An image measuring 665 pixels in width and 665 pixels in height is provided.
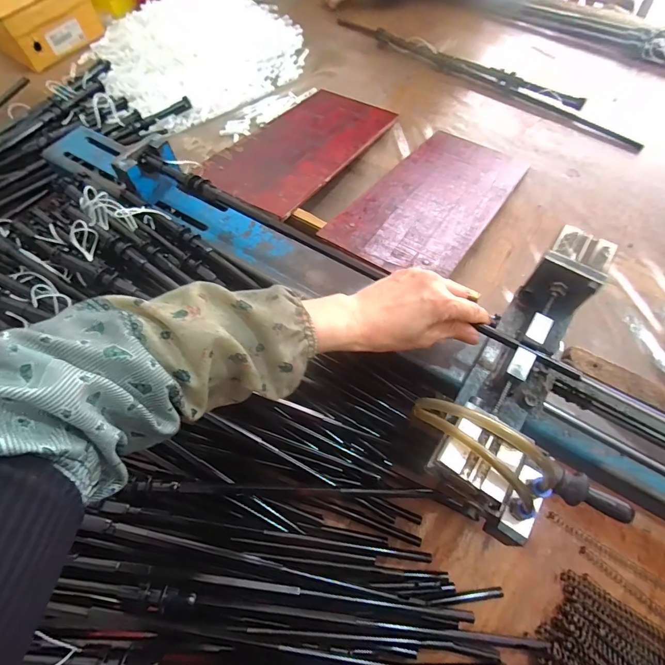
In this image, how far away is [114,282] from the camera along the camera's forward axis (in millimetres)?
424

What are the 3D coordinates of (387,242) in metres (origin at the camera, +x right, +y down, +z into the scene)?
(0.070, -0.114, 0.485)

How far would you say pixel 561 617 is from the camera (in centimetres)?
37.6

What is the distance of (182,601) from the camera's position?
331mm

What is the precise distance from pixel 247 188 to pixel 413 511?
46.1 cm

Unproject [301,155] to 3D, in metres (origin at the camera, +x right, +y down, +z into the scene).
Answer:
(-0.048, -0.278, 0.599)

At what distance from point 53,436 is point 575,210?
68.5 centimetres

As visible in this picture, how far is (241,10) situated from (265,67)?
197 mm

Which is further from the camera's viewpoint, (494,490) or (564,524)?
(564,524)

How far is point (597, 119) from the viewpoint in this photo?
0.685m

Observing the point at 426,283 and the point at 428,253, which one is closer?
the point at 426,283

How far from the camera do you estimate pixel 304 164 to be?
58.4 centimetres

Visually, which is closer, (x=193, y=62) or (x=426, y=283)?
(x=426, y=283)

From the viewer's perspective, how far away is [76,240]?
1.419 feet

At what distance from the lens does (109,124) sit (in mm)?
679

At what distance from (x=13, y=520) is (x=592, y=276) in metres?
0.440

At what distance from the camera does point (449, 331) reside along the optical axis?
34.4cm

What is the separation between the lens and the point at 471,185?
58.2 centimetres

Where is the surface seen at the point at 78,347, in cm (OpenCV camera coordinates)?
(-13.5, 0.8, 20.3)

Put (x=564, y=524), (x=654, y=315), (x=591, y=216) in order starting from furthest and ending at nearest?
1. (x=591, y=216)
2. (x=654, y=315)
3. (x=564, y=524)

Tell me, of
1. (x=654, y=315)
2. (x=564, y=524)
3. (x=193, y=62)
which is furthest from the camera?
(x=193, y=62)

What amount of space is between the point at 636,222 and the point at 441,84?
0.441 metres

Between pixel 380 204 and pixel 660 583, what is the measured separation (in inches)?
20.58
